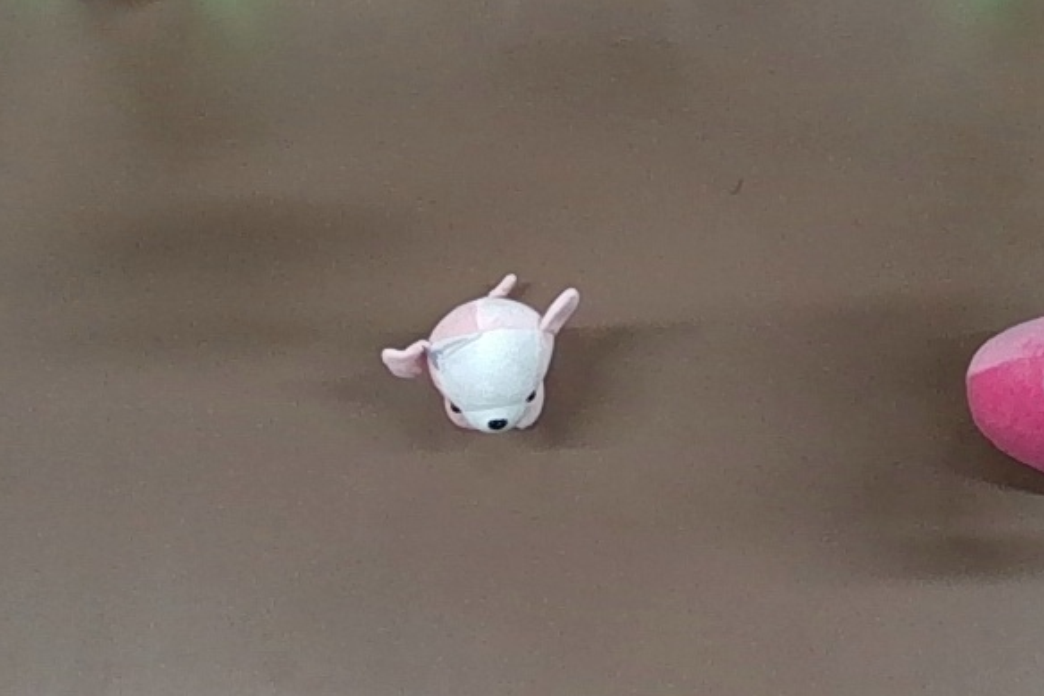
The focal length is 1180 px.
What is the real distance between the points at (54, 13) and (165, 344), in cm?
42.3
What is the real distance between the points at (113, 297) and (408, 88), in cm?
36.6
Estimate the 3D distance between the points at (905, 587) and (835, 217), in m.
0.37
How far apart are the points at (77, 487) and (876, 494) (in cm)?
74.1
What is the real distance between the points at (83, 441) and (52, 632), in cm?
17.7
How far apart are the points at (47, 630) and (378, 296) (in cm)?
42.4
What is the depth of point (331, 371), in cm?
113.6
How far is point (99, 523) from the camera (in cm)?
108.7
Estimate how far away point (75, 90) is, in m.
1.25
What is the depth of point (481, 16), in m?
1.27
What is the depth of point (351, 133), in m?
1.23
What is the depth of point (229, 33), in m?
1.27
